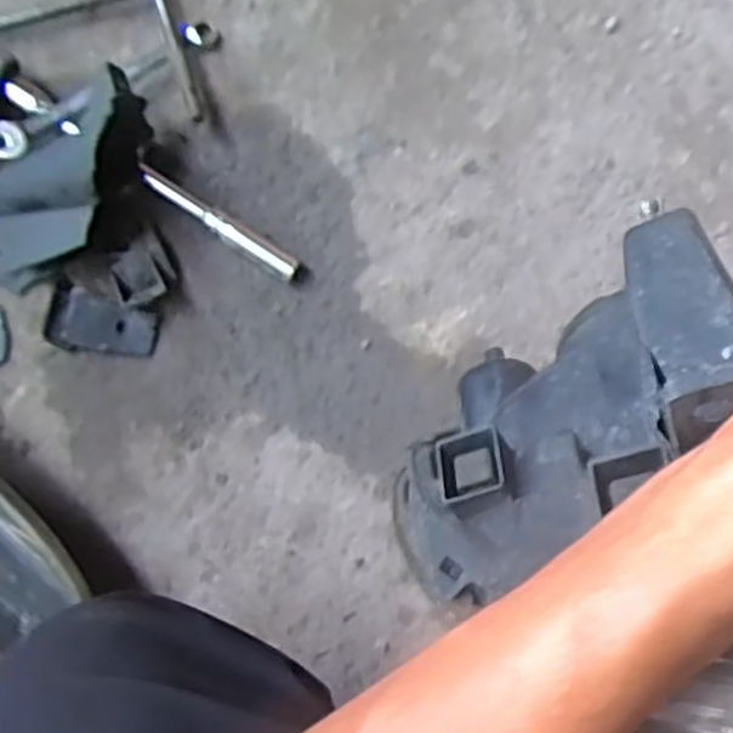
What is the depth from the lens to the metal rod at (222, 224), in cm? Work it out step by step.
Edges: (139, 170), (302, 278)
Physical size parallel to the image plane ≈ 12.5 cm
Size in pixels = √((302 − 139)² + (278 − 170)²) = 196 px
Focal length ≈ 850 px
Depth = focal length × physical size / size in pixels = 850 × 12.5 / 196 = 54.2 cm
